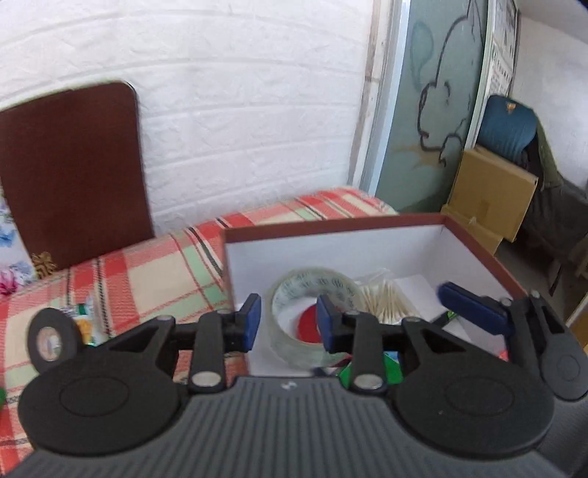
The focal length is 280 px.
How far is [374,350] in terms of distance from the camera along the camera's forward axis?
0.073m

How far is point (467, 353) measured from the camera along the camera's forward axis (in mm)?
64

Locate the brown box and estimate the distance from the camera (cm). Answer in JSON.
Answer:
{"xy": [331, 224], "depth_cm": 25.4}

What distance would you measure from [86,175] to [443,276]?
46.3 centimetres

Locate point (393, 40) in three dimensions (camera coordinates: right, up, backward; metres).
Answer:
(0.236, 0.433, -0.454)

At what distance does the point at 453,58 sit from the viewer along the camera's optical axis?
663mm

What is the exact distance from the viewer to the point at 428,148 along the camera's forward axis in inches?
32.47

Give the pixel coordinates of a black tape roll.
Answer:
(53, 340)

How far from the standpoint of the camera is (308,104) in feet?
1.506

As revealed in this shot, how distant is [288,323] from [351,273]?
9.4cm

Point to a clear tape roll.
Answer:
(294, 327)

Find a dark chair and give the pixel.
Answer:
(511, 129)

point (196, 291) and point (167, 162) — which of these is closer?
point (196, 291)

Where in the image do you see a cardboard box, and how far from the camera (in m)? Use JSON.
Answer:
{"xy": [489, 195], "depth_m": 0.877}

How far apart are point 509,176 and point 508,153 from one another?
291 millimetres

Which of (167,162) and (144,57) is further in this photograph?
(167,162)

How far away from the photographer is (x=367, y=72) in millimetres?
497

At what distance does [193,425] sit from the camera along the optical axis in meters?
0.045

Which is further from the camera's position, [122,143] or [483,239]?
[483,239]

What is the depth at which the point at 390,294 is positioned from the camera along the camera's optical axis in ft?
0.928

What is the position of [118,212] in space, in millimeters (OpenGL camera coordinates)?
(-222, 33, -315)

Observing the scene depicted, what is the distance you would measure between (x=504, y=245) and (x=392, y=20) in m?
1.543
